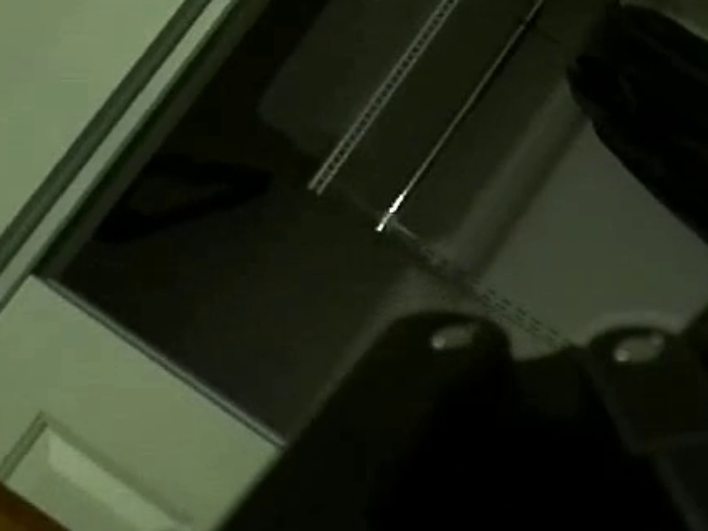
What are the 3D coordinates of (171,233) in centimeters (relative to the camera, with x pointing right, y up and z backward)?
(-27.9, 5.5, -202.6)

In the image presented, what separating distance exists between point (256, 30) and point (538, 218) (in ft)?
1.828

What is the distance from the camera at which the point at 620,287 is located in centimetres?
189.2

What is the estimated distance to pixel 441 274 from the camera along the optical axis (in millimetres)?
1935

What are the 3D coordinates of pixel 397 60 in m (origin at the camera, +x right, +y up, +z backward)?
(0.060, 0.284, -1.690)

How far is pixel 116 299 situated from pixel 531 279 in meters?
0.642

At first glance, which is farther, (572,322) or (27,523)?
(572,322)

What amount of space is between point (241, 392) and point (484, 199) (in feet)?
1.580

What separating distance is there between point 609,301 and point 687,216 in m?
0.216

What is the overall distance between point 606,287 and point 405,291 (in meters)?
0.317

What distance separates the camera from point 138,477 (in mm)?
1367

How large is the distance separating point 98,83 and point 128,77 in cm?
3.5

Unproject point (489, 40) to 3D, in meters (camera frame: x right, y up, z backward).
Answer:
(0.197, 0.330, -1.766)

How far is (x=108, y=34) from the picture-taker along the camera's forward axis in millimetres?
1470

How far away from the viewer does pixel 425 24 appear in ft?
5.526

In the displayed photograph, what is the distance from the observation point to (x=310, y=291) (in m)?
1.982

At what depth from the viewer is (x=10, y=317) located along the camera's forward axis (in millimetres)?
1437

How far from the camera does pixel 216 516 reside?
134.1 cm

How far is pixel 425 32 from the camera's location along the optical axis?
1661 millimetres
